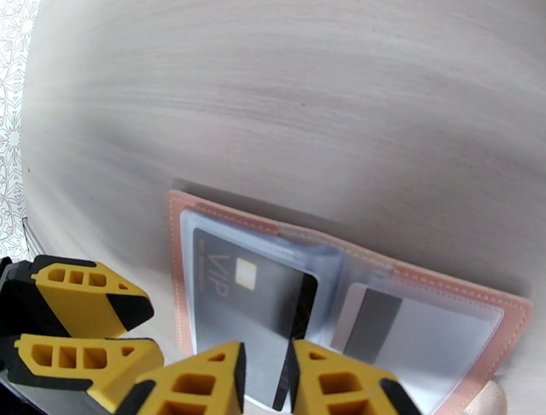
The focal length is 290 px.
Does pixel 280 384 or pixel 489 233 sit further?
pixel 280 384

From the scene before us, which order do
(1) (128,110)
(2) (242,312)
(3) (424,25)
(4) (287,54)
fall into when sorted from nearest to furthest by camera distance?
(3) (424,25), (4) (287,54), (2) (242,312), (1) (128,110)

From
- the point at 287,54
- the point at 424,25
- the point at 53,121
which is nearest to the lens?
the point at 424,25

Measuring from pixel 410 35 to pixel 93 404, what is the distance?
16.5 cm

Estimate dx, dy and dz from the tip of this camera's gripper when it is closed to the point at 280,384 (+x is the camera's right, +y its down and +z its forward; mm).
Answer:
(2, 28, 20)

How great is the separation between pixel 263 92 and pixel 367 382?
0.327 ft

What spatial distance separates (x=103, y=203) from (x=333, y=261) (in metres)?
0.164

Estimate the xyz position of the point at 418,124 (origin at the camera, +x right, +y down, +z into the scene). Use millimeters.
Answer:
(44, -26, 76)

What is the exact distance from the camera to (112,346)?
89mm

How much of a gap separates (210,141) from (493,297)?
126 mm

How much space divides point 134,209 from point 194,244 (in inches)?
2.45

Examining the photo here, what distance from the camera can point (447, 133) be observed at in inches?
2.81

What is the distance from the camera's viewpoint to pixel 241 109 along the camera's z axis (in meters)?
0.105

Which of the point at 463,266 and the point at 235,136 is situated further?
the point at 235,136

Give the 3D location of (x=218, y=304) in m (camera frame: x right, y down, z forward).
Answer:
(-0.023, 0.041, 0.120)

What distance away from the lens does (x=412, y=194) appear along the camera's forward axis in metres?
0.082

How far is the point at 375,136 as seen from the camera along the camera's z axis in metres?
0.083

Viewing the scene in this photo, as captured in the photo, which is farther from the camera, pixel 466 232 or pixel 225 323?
pixel 225 323

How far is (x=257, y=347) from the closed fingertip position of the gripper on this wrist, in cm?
2.6

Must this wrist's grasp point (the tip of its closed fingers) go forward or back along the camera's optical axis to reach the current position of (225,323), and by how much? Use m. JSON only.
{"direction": "forward", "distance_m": 0.031}

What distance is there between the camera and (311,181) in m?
0.098

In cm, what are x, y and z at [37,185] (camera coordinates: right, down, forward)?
(-31.5, -3.4, 28.3)

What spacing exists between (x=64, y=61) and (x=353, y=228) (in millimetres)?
282

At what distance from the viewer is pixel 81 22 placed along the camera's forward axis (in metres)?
0.158

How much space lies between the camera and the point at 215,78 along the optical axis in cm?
10.7

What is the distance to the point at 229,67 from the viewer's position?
10.3 cm

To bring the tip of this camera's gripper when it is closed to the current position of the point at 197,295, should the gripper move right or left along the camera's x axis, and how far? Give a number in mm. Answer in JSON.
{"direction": "left", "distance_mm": 37}
